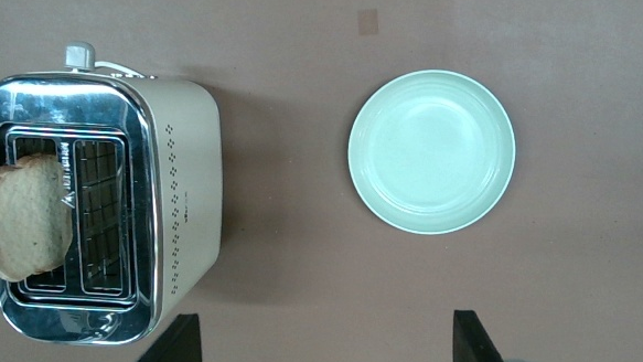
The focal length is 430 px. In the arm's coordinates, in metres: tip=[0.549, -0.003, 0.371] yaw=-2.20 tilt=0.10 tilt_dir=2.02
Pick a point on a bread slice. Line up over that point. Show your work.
Bread slice: pixel (35, 219)
Where the gripper would land: (361, 159)
Gap right in the picture ≈ -0.272 m
Gap up in the picture ≈ -0.015 m
Picture right, in the arm's axes = (cos(yaw), sin(yaw)) = (cos(-2.20), sin(-2.20)) = (-0.589, -0.808)
Picture up, in the arm's axes = (-sin(yaw), cos(yaw)) = (0.808, -0.589)
Move = gap right × picture right + gap up × picture up = -0.272 × (-0.589, -0.808) + (-0.015) × (0.808, -0.589) = (0.148, 0.229) m
Target = tip + move = (0.549, -0.003) + (0.148, 0.229) = (0.697, 0.226) m
Distance to move = √(0.148² + 0.229²) = 0.273 m
Lined up before the move (within 0.02 m)? 0.273 ≥ 0.02, so no
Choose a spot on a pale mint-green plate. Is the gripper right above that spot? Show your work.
Pale mint-green plate: pixel (432, 139)
Where the gripper would land: (361, 159)
Gap right in the picture ≈ 0.087 m
Gap up in the picture ≈ 0.023 m
Picture right, in the arm's axes = (cos(yaw), sin(yaw)) = (cos(-2.20), sin(-2.20)) = (-0.589, -0.808)
Picture up, in the arm's axes = (-sin(yaw), cos(yaw)) = (0.808, -0.589)
Move = gap right × picture right + gap up × picture up = 0.087 × (-0.589, -0.808) + 0.023 × (0.808, -0.589) = (-0.033, -0.084) m
Target = tip + move = (0.549, -0.003) + (-0.033, -0.084) = (0.516, -0.087) m
Distance to move = √((-0.033)² + (-0.084)²) = 0.090 m
Lined up (within 0.02 m)? 0.090 ≥ 0.02, so no
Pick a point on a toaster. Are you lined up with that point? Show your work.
Toaster: pixel (134, 138)
Where the gripper would land: (361, 159)
Gap right in the picture ≈ -0.184 m
Gap up in the picture ≈ 0.050 m
Picture right, in the arm's axes = (cos(yaw), sin(yaw)) = (cos(-2.20), sin(-2.20)) = (-0.589, -0.808)
Picture up, in the arm's axes = (-sin(yaw), cos(yaw)) = (0.808, -0.589)
Move = gap right × picture right + gap up × picture up = -0.184 × (-0.589, -0.808) + 0.050 × (0.808, -0.589) = (0.149, 0.119) m
Target = tip + move = (0.549, -0.003) + (0.149, 0.119) = (0.698, 0.116) m
Distance to move = √(0.149² + 0.119²) = 0.191 m
Lined up (within 0.02 m)? 0.191 ≥ 0.02, so no
